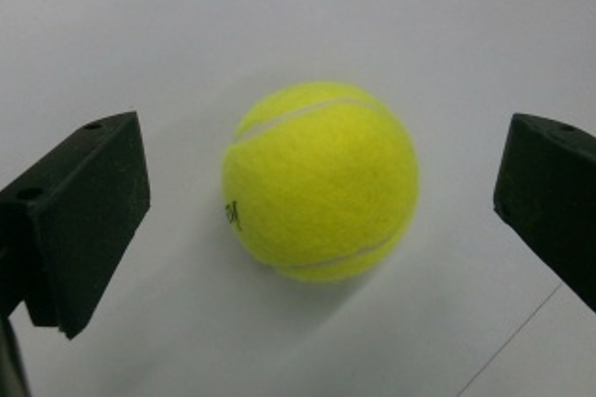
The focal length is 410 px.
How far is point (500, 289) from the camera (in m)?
0.17
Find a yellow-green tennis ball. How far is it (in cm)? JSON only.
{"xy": [321, 171], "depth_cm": 11.0}
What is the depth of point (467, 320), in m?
0.17
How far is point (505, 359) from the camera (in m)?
0.16
